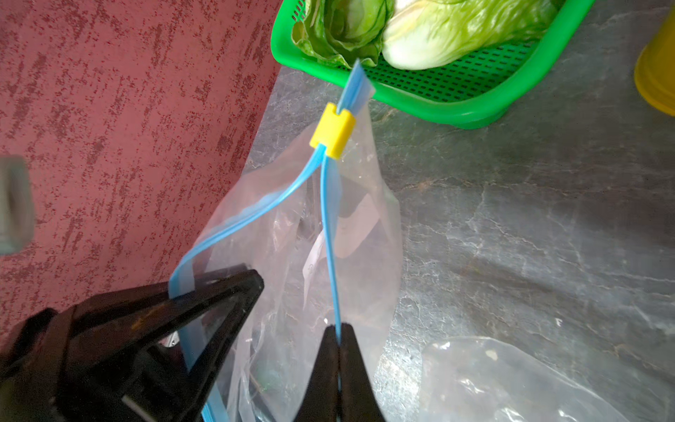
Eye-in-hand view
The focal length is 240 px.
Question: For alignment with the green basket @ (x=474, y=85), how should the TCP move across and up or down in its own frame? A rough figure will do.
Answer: 16cm to the right; 8cm up

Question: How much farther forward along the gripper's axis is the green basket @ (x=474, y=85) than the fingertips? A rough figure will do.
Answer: Approx. 24cm

